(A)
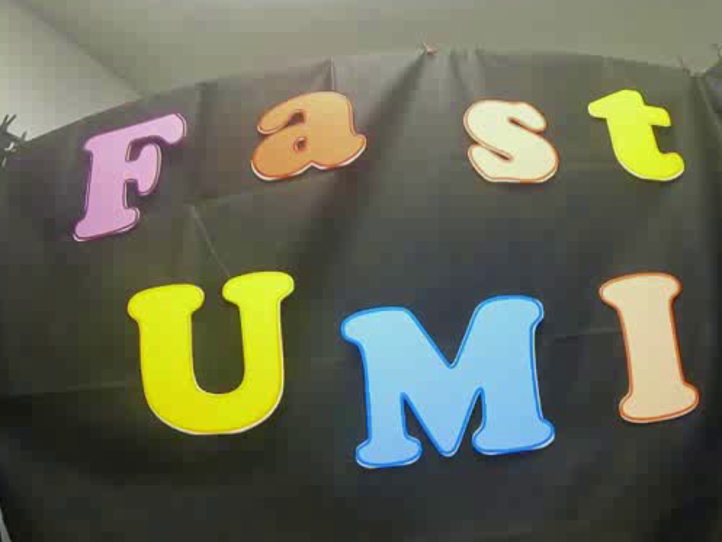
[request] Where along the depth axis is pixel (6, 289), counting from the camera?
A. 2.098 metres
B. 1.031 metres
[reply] B
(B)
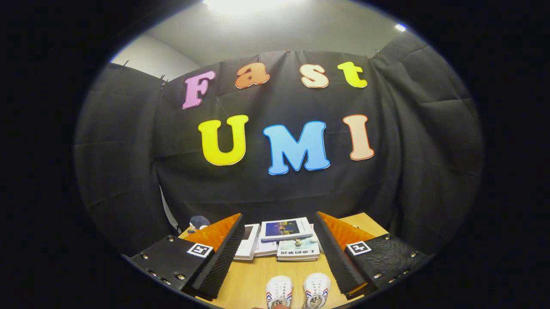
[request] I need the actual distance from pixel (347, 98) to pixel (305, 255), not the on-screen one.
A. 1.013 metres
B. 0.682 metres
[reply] A
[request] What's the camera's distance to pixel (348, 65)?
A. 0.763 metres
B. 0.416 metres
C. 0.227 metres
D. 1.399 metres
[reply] A
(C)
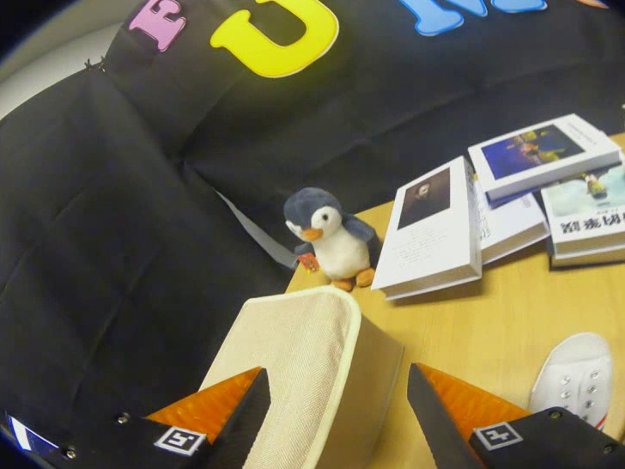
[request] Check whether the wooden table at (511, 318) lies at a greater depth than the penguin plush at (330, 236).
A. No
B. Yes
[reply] A
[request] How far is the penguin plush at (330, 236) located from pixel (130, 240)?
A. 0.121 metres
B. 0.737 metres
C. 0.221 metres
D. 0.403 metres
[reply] B
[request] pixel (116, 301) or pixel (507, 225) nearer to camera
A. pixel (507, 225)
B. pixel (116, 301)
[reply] A
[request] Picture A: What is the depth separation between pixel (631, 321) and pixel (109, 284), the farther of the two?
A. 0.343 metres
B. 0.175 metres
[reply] B
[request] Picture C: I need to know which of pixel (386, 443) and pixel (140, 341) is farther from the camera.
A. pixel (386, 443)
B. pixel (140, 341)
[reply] B
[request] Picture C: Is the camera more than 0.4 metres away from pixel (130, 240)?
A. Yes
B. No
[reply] A
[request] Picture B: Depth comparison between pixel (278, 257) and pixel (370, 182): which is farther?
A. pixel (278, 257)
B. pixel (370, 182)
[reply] B
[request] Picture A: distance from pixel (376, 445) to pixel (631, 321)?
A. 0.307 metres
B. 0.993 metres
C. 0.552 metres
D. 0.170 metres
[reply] C
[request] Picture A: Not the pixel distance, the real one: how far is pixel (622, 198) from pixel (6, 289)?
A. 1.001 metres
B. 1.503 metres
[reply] B
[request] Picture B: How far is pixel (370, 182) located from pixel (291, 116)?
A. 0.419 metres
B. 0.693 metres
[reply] B
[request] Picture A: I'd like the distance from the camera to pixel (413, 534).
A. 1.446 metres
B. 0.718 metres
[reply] B
